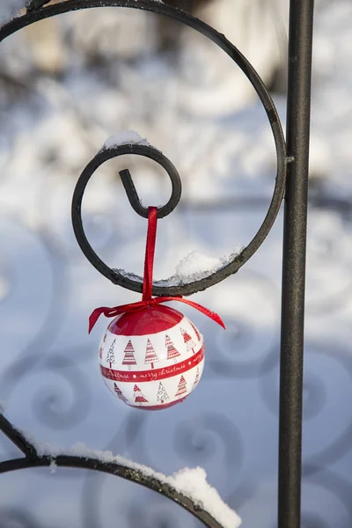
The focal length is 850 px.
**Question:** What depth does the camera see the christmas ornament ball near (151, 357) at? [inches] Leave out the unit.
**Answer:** 23.4

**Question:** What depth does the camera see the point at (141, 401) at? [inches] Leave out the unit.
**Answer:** 23.9

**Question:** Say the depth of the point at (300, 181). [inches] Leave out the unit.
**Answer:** 22.8

